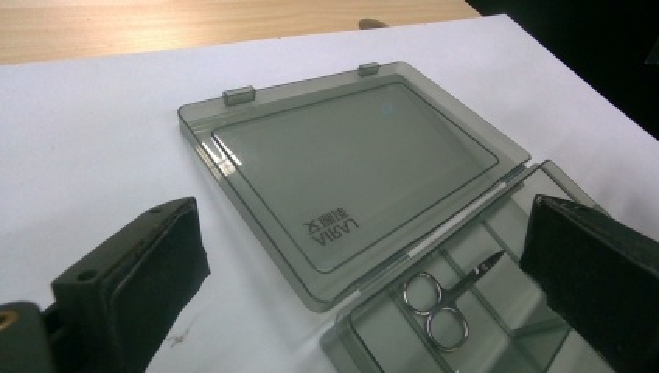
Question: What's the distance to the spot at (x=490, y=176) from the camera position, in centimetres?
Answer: 26.6 centimetres

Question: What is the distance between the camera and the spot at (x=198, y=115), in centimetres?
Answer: 19.9 centimetres

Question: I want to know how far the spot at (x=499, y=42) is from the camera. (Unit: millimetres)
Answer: 423 millimetres

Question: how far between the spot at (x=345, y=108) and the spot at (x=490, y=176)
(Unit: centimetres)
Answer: 12.6 centimetres

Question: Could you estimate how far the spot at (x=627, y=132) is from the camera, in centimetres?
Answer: 40.3 centimetres

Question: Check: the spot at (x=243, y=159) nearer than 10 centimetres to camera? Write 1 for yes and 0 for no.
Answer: 0

